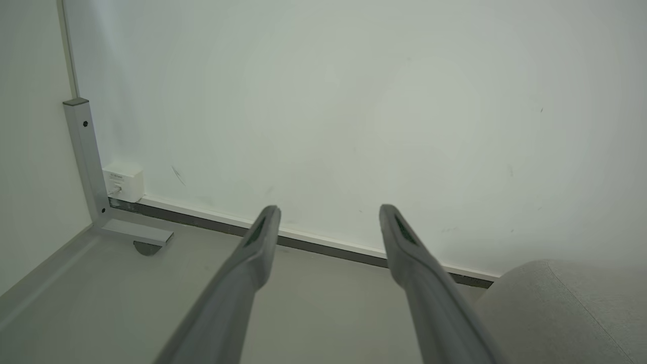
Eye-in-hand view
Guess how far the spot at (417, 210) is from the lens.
about 731 mm
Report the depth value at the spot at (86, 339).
about 454 mm
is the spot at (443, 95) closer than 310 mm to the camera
no
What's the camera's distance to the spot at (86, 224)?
about 566 mm
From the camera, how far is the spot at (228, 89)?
about 582 mm
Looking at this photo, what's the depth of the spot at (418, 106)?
about 588 mm
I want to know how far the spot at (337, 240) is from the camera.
about 796 mm
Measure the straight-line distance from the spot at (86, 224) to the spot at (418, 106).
about 849 mm
